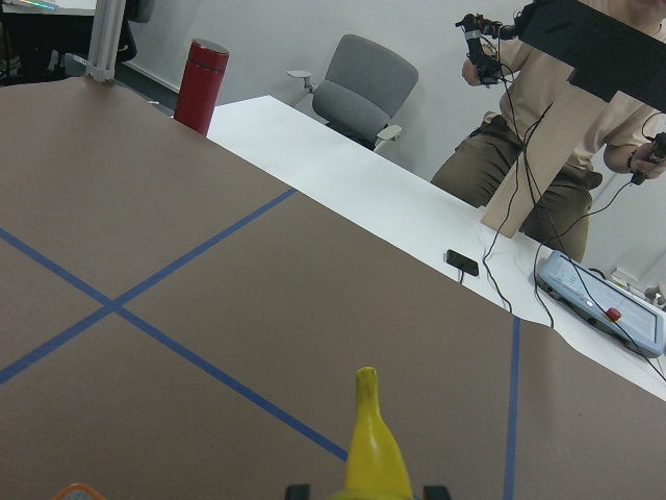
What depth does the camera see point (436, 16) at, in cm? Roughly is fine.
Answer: 228 cm
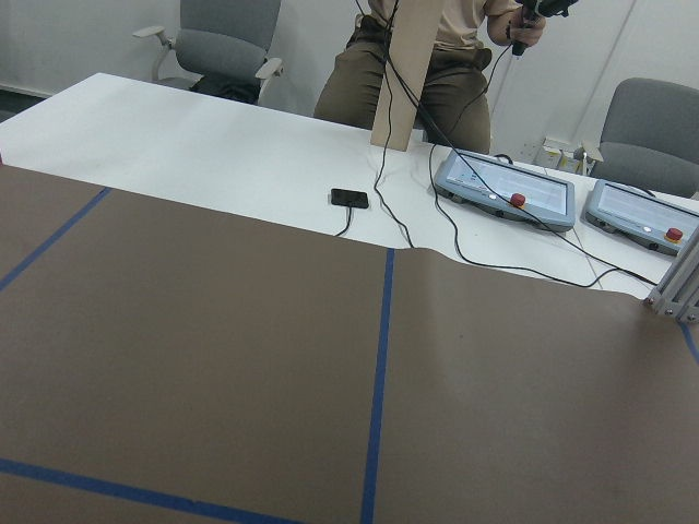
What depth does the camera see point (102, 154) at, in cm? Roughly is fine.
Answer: 98 cm
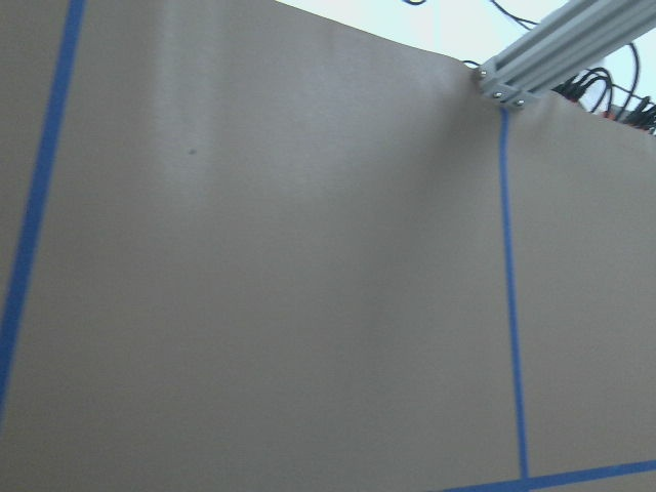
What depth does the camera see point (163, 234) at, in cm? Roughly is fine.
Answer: 32 cm
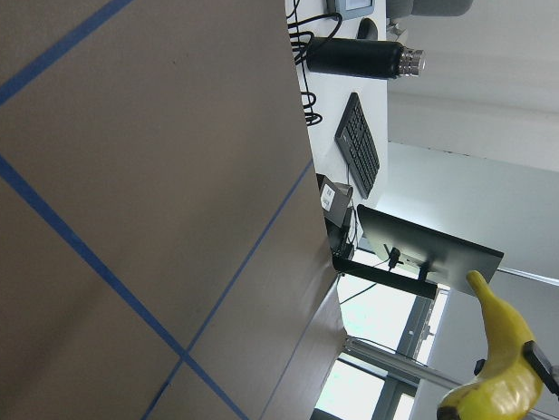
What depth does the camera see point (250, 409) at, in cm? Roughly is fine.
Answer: 81 cm
